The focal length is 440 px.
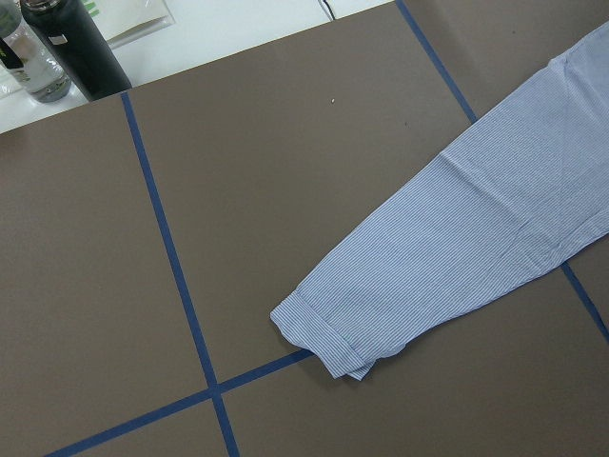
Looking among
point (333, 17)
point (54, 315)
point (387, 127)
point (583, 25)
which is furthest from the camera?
point (333, 17)

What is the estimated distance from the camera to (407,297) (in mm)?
476

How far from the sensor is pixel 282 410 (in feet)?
1.464

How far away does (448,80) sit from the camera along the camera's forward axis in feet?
1.894

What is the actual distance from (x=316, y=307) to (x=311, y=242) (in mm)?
76

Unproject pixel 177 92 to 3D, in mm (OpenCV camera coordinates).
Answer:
(-168, -182, 583)

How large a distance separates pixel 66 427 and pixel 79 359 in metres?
0.067

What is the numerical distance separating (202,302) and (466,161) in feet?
1.153

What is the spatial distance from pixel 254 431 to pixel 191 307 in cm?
14.5

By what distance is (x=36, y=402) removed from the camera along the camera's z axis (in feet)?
1.493

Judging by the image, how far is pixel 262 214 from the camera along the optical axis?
20.49 inches

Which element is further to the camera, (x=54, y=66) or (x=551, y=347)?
(x=54, y=66)

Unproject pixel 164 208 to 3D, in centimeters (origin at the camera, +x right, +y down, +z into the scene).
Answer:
(-16.8, -2.7, 52.7)

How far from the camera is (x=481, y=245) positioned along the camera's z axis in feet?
1.638

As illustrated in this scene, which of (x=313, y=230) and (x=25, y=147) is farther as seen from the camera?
(x=25, y=147)

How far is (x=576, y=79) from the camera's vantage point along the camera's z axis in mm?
570

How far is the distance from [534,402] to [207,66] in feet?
1.822

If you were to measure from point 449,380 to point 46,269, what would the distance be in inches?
18.07

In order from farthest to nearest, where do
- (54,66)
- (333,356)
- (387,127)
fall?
(54,66) > (387,127) > (333,356)

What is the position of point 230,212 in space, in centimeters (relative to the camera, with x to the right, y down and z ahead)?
(-8.8, -2.2, 52.2)

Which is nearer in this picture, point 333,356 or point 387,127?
point 333,356

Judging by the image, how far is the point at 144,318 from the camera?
48.2cm

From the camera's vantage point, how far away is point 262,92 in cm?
57.9
